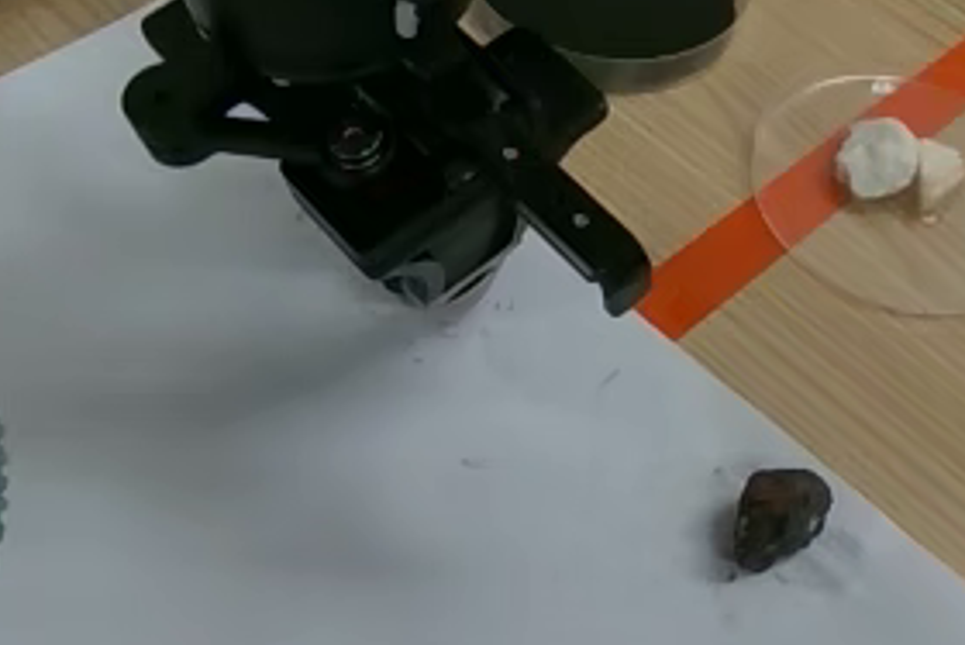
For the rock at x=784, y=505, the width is 0.8 in.
